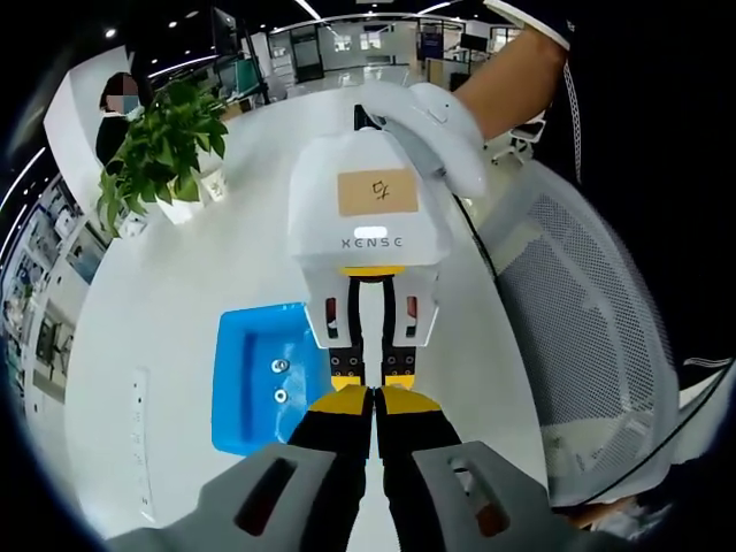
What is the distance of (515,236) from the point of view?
31.9 cm

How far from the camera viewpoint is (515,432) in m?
0.199

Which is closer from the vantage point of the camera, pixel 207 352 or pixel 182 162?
pixel 207 352

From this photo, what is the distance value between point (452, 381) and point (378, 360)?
0.294ft

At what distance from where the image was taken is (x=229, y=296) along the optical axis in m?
0.337

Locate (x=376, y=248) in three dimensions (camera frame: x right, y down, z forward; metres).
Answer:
(0.002, -0.009, 0.076)

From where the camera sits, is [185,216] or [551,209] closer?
[551,209]

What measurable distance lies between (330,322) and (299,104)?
4.455ft

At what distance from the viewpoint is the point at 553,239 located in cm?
25.8

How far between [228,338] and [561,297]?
42.8cm

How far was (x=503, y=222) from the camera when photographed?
1.064 feet

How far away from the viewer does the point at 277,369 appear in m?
0.264

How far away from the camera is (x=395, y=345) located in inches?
6.08

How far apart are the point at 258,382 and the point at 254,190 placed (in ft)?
1.455

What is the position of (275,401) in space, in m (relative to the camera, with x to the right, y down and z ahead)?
(-0.113, 0.148, 0.242)

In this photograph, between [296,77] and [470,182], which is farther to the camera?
[296,77]

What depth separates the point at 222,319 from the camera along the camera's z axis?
25.3cm

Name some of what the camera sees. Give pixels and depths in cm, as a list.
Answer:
- blue container [247, 385]: 25.3 cm
